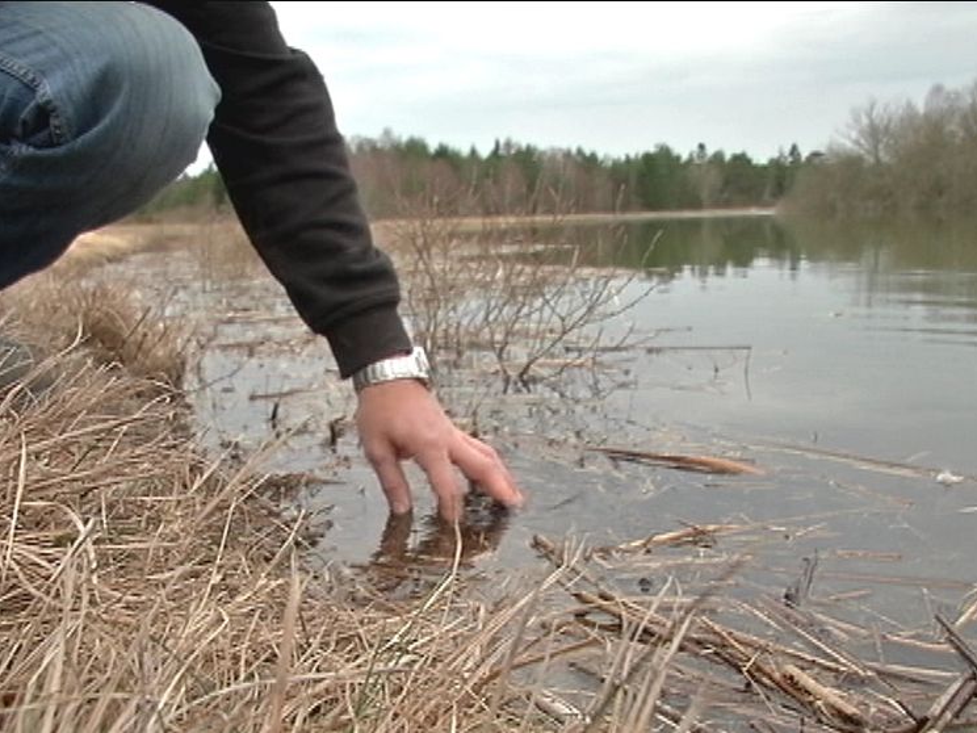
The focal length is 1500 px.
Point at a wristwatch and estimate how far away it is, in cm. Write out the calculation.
Position in the image: (394, 369)
Edge pixels: (353, 378), (428, 361)
Apparent size = √((428 − 353)² + (378 − 361)²) = 77 px
Actual size ≈ 6.2 cm
Depth = focal length × actual size ÷ apparent size = 1500 × 6.2 ÷ 77 = 120.8 cm
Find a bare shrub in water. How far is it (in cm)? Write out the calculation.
Position in the image: (514, 285)
Edge pixels: (393, 248), (632, 333)
Apparent size = √((632 − 393)² + (333 − 248)²) = 254 px
Actual size ≈ 45.7 cm
Depth = focal length × actual size ÷ apparent size = 1500 × 45.7 ÷ 254 = 269.9 cm
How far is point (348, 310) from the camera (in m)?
1.237
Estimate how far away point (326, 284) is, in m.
1.249
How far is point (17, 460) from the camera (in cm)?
99.2
